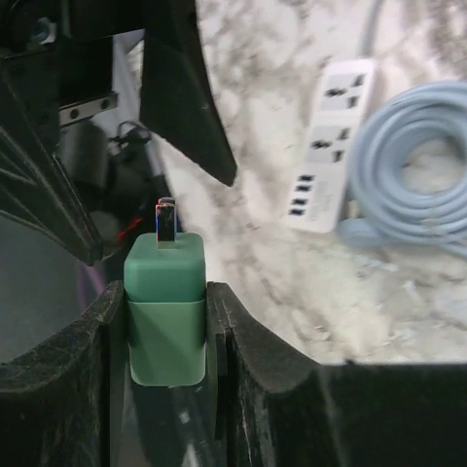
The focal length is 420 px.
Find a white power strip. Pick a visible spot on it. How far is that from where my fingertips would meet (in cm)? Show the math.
Where the fingertips would meet: at (170, 288), depth ≈ 14.9 cm
White power strip: at (331, 146), depth ≈ 36.1 cm
Ahead = object depth - fingertip depth = 36.1 - 14.9 = 21.2 cm
Right of the fingertips ≈ 12.8 cm
Down from the fingertips ≈ -9.6 cm
Distance = √(ahead² + right² + down²) = √(21.2² + 12.8² + (-9.6)²) = 26.6 cm
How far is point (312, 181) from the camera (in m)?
0.364
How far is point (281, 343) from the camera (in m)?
0.089
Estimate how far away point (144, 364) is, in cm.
13.6
